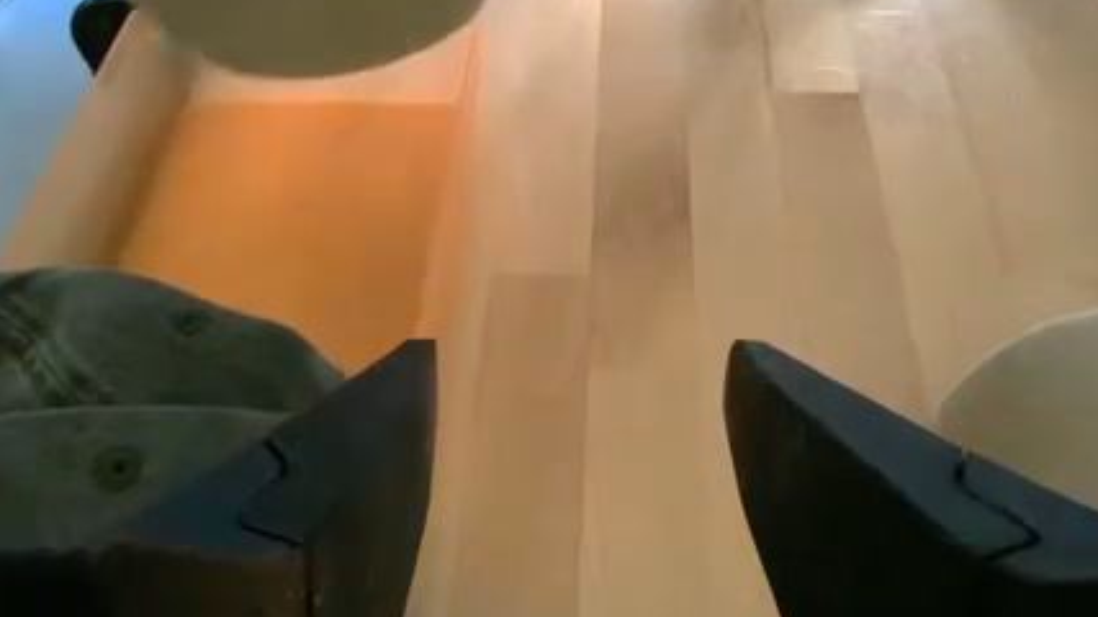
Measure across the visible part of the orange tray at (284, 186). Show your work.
Physical size ≈ 19.1 cm
Edges: (50, 169), (460, 204)
Size in pixels = √((460 − 50)² + (204 − 169)²) = 411 px
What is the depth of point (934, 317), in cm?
36.4
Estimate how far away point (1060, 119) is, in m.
0.421
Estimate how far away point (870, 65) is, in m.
0.457
